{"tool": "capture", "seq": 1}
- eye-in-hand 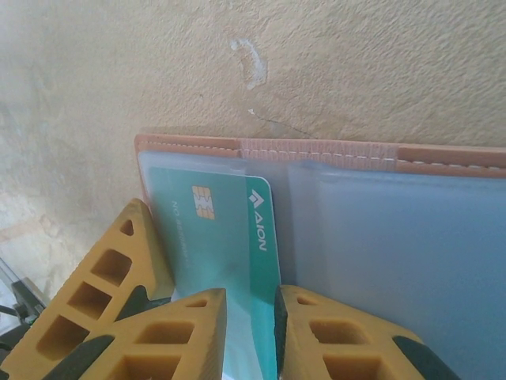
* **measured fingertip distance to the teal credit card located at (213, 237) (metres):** 0.023
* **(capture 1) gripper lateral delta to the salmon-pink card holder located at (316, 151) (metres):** 0.016 to the right
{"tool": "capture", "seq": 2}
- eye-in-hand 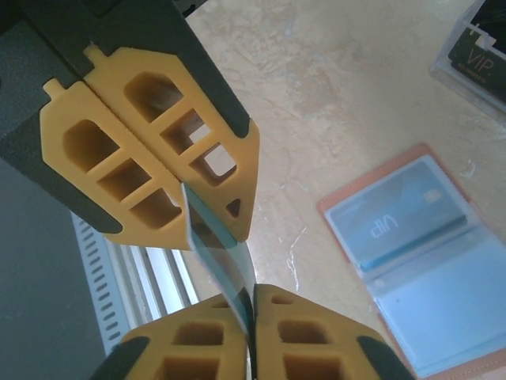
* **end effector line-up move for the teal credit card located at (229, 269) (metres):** 0.005 to the left and 0.024 up
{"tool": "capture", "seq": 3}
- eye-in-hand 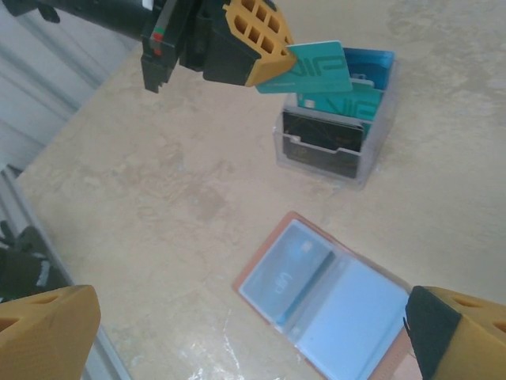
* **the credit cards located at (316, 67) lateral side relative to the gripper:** right
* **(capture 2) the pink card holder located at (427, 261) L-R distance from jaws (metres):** 0.130 to the right
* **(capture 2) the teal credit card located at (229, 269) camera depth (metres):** 0.071
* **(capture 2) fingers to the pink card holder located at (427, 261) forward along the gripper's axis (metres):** 0.115
